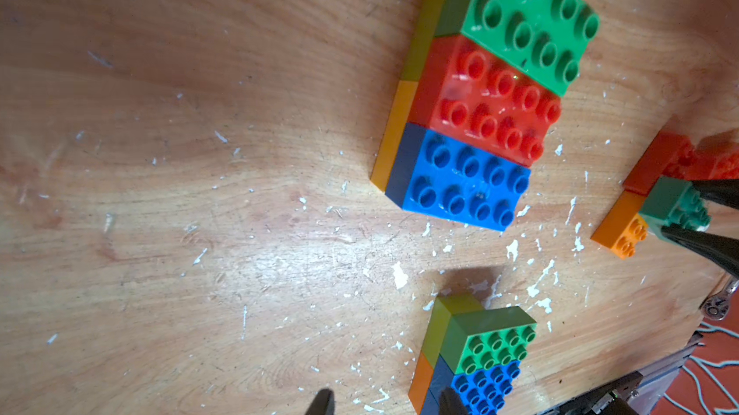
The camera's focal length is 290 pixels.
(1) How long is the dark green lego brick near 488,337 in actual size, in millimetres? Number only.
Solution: 67
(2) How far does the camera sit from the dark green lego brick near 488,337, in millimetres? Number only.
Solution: 192
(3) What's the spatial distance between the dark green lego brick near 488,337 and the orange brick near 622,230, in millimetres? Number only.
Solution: 159
